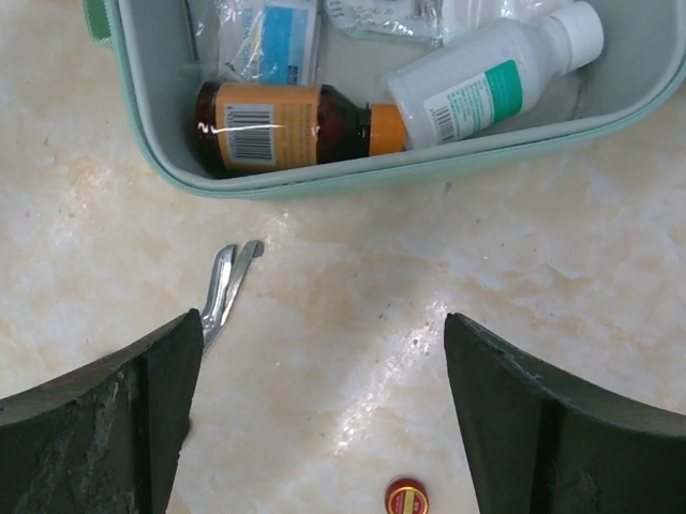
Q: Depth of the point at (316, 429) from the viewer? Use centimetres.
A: It's 27.9 cm away.
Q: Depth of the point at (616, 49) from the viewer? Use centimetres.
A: It's 21.4 cm away.
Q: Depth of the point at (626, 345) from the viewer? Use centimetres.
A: It's 26.5 cm away.
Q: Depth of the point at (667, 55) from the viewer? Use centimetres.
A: It's 17.9 cm away.
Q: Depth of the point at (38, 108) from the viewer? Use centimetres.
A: It's 27.5 cm away.
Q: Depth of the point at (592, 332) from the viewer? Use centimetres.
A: It's 26.6 cm away.
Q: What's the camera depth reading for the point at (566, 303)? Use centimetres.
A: It's about 26.6 cm away.
